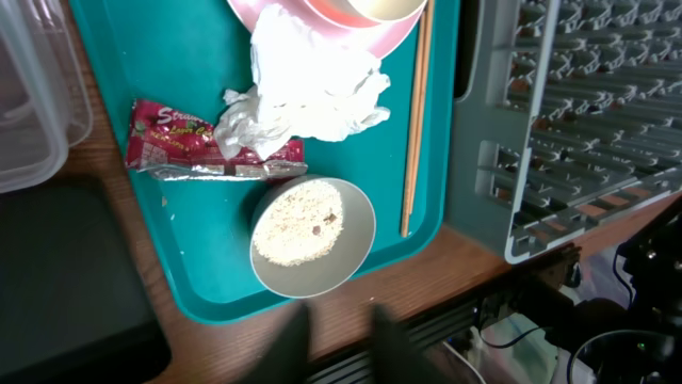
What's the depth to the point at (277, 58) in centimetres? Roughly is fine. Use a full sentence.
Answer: Seen from the camera, the point at (277, 58) lies at a depth of 24 centimetres.
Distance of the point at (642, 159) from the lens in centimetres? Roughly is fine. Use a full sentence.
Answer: The camera is separated from the point at (642, 159) by 53 centimetres.
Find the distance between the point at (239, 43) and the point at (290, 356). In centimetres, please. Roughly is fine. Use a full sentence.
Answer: Going straight from the point at (239, 43) to the point at (290, 356) covers 25 centimetres.
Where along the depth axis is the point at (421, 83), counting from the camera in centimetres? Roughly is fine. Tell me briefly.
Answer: The scene depth at the point at (421, 83) is 35 centimetres.
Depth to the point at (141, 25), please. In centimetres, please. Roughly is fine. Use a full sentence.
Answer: The distance between the lens and the point at (141, 25) is 23 centimetres.
